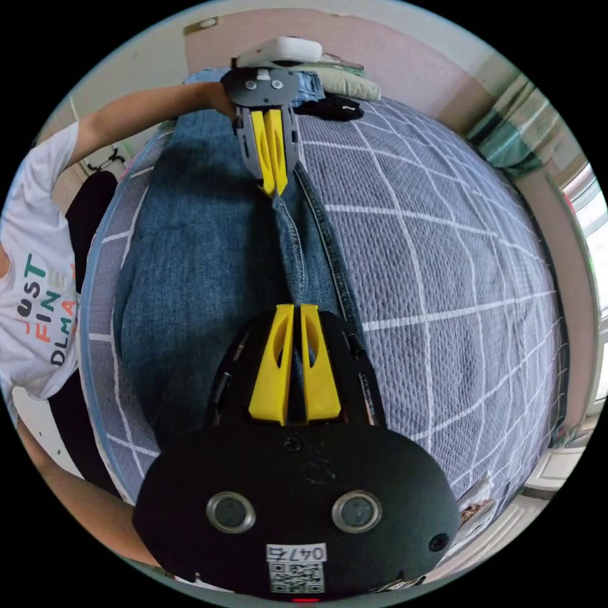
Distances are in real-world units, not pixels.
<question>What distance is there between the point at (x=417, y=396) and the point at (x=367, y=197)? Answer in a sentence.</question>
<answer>The point at (x=367, y=197) lies at a distance from the point at (x=417, y=396) of about 0.378 meters.</answer>
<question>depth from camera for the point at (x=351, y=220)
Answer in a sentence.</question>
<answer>The z-distance from the camera to the point at (x=351, y=220) is 0.283 meters.</answer>
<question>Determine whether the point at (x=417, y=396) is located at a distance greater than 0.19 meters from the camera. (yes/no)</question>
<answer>yes</answer>
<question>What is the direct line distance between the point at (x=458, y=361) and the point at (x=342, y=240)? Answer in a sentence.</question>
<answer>The vector from the point at (x=458, y=361) to the point at (x=342, y=240) has a length of 0.328 meters.</answer>
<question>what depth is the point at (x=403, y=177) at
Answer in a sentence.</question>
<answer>The point at (x=403, y=177) lies at roughly 0.330 meters from the camera.</answer>
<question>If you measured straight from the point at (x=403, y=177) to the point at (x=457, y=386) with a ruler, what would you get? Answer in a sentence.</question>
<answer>Measured in 3D, the distance from the point at (x=403, y=177) to the point at (x=457, y=386) is 0.491 meters.</answer>
